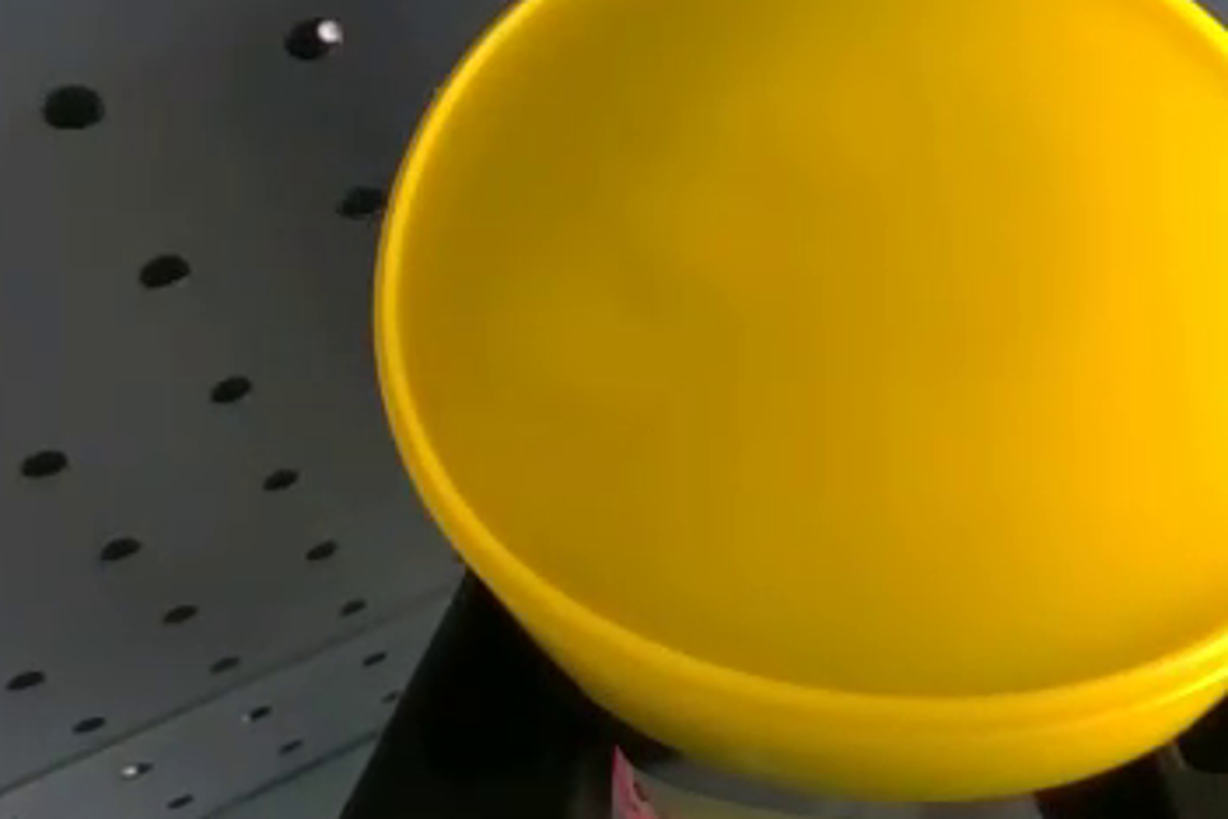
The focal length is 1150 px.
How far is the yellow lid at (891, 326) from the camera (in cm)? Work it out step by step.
Real size ≈ 5.9 cm
Opposite edges: (548, 644), (1216, 27)
Size in the image = √((1216 - 548)² + (644 - 27)²) = 909 px
Depth = focal length · real size / size in the image = 1150 · 5.9 / 909 = 7.5 cm
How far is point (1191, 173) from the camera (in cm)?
7.6
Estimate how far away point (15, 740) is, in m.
0.216
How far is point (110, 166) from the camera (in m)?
0.142
